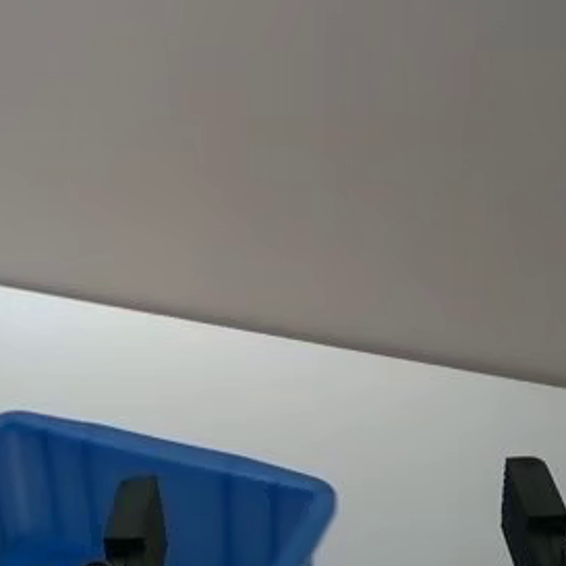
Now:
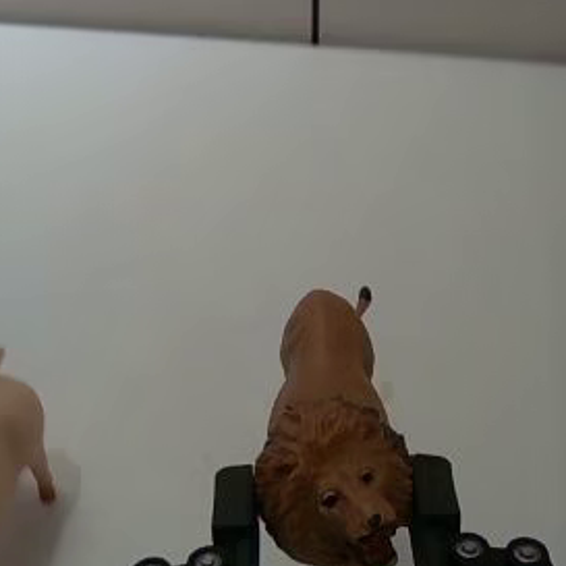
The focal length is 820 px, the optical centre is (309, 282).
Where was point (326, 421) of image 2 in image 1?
out of view
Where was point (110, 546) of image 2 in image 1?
out of view
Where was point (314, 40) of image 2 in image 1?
out of view
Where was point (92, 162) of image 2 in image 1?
[462, 500]
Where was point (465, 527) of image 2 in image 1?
out of view
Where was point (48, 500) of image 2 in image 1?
out of view
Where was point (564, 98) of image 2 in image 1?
out of view
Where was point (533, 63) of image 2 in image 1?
out of view
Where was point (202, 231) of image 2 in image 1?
out of view
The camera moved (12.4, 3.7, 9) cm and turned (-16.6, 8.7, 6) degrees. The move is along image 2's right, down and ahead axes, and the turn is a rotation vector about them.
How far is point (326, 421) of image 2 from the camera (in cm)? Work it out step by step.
Same point in image 1: out of view, so can't triangulate
Depth by eye ~ 16.6 cm
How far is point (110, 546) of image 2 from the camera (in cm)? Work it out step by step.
Same point in image 1: out of view, so can't triangulate
Depth by eye ~ 23.4 cm
